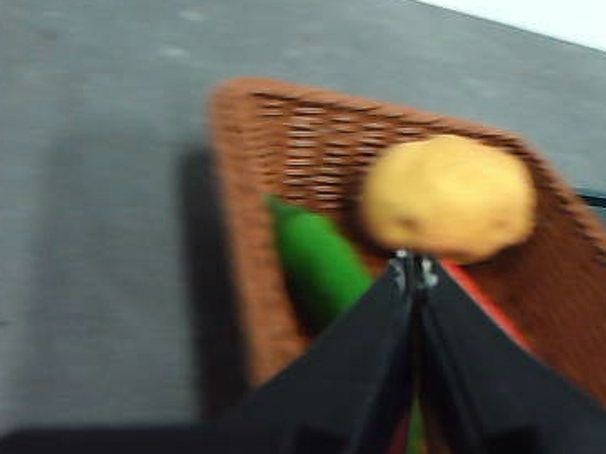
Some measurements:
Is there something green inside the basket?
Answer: Yes, there is a long green object in the basket.
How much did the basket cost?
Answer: Can't tell from the photo.
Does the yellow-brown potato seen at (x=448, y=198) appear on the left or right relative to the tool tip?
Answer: Right
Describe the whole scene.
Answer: A brown woven basket sits on a grey surface, holding a lumpy yellow object, a long green one and something red. The dark fingers of a gripper reach in from the bottom of the view, over the basket. The picture is somewhat blurry.
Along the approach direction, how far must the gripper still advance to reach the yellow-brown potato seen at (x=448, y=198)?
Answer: Approximately 21.4 centimeters
